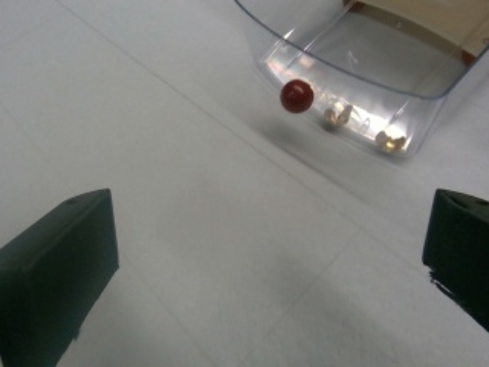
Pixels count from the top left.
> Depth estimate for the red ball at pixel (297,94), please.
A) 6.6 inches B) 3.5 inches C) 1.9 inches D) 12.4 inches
A
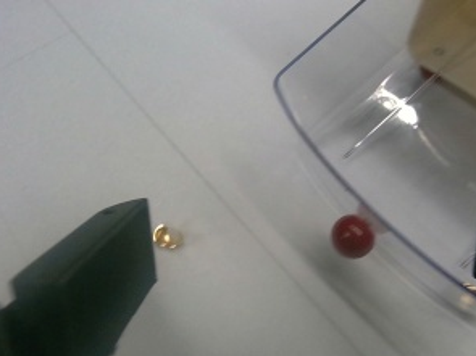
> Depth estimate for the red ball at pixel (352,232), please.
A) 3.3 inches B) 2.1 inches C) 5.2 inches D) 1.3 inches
C
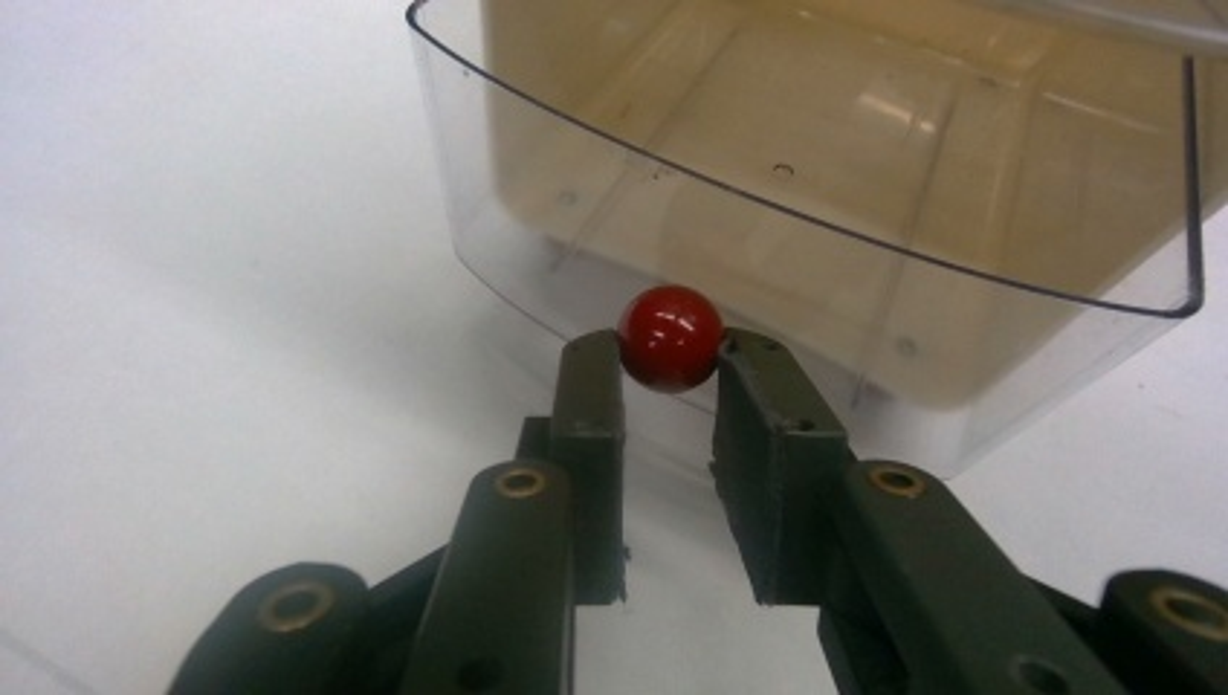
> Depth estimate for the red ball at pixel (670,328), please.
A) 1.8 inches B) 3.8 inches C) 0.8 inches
B
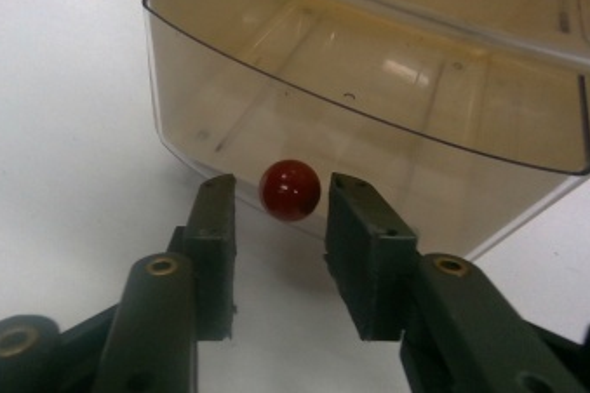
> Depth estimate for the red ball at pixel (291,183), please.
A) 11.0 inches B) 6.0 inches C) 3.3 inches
C
